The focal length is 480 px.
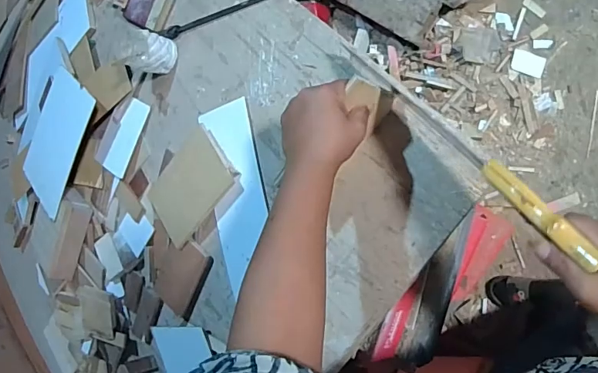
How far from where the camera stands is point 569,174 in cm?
109.3

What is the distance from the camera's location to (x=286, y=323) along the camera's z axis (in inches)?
15.36

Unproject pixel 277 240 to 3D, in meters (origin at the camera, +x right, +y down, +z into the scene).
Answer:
(-0.020, 0.050, 0.436)

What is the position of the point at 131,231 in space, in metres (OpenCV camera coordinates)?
(-0.315, 0.091, 0.850)

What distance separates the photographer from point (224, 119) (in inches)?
28.89

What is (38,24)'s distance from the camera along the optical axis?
1.089 meters

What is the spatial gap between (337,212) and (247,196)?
0.483ft

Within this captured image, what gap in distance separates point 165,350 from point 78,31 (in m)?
0.693

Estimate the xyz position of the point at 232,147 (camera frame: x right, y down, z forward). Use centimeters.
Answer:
(-10.3, -5.8, 72.4)

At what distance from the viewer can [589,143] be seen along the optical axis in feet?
3.457

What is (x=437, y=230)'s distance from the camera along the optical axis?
1.858ft

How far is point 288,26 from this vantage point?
0.681 metres

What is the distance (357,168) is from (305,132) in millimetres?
163

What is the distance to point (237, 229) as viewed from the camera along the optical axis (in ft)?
2.375

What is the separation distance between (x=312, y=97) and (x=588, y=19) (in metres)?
0.971

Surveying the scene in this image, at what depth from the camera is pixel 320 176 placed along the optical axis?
0.463 metres

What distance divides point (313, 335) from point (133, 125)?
60.4cm

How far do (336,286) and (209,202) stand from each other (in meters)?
0.241
